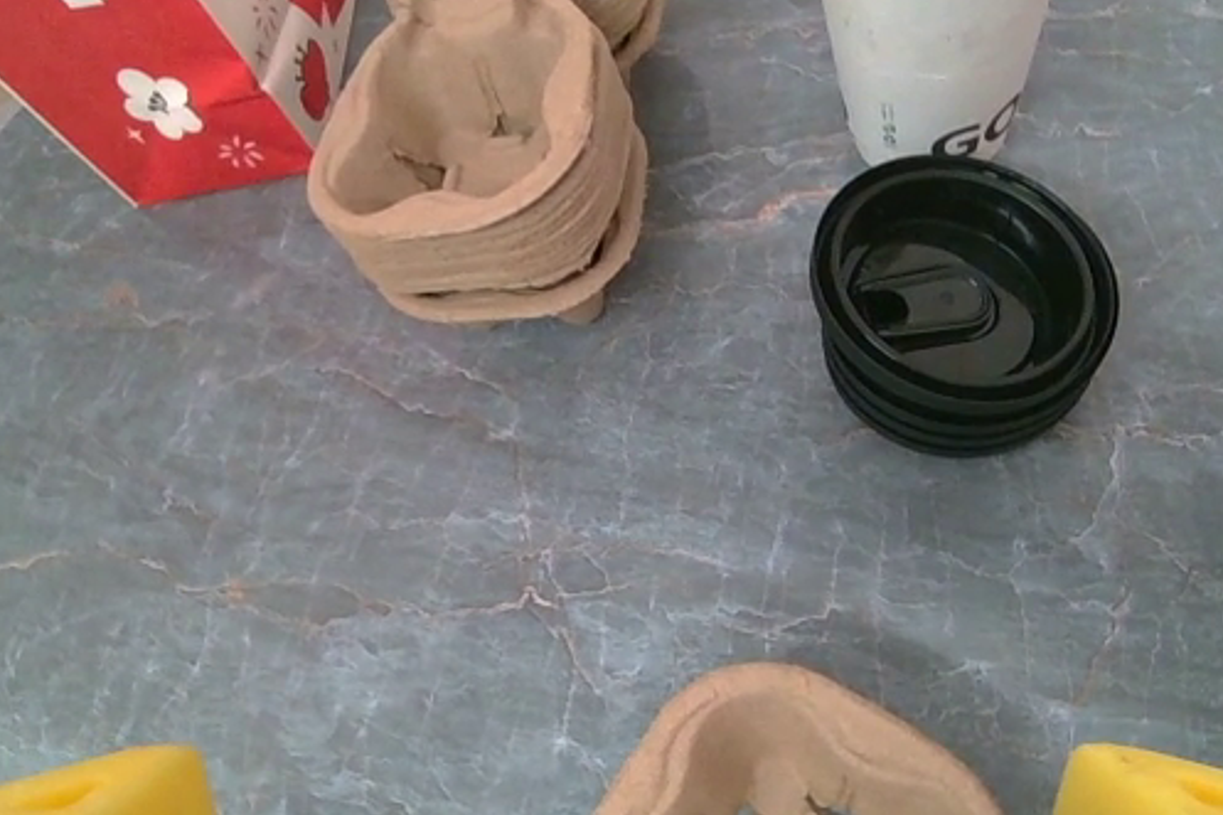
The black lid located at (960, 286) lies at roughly 11.9 inches from the camera.
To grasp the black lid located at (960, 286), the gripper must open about 3.5 inches.
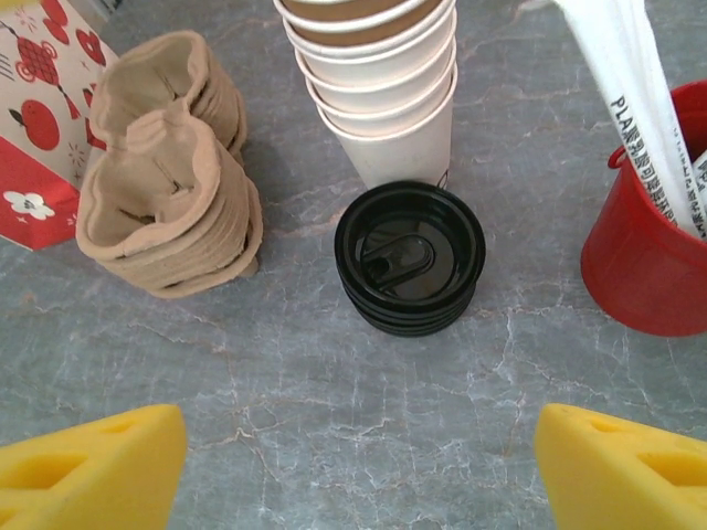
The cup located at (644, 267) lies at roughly 8.5 inches from the camera.
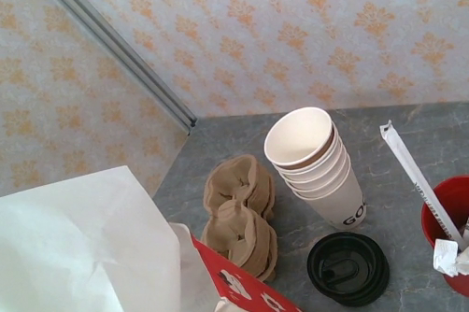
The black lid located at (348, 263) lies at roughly 18.3 inches from the camera.
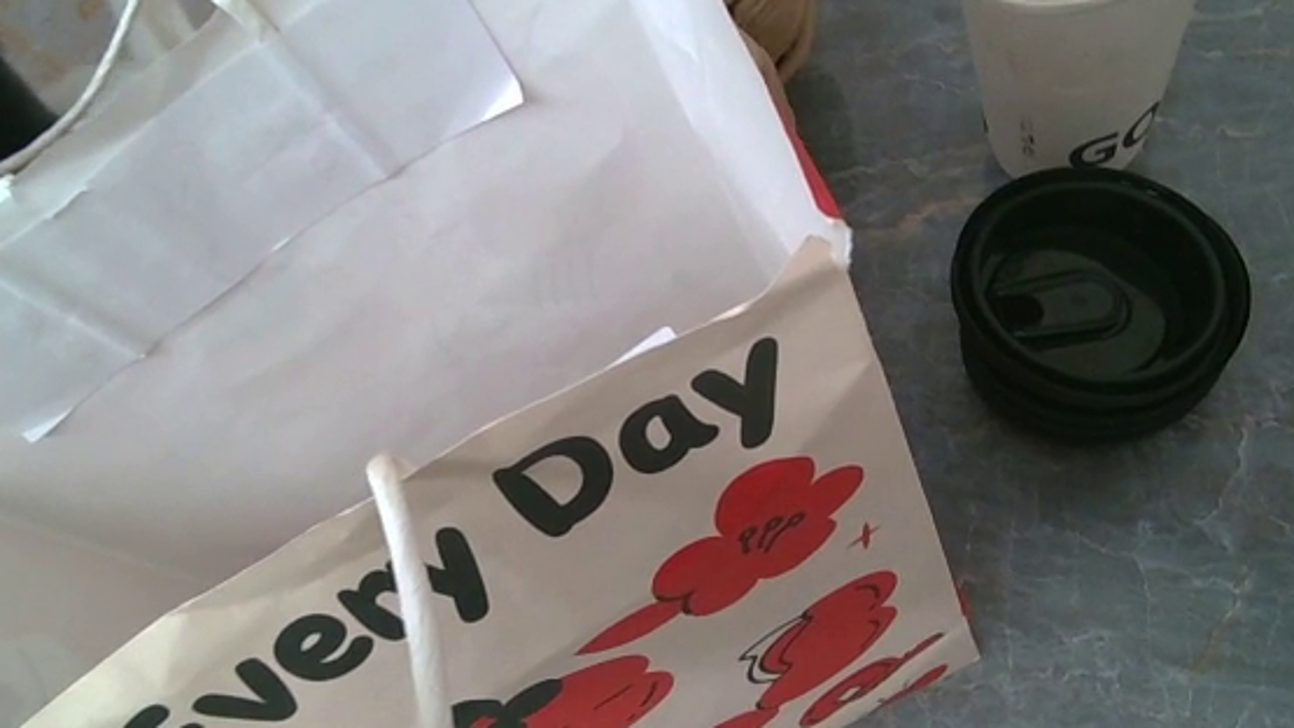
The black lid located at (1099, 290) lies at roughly 12.3 inches from the camera.
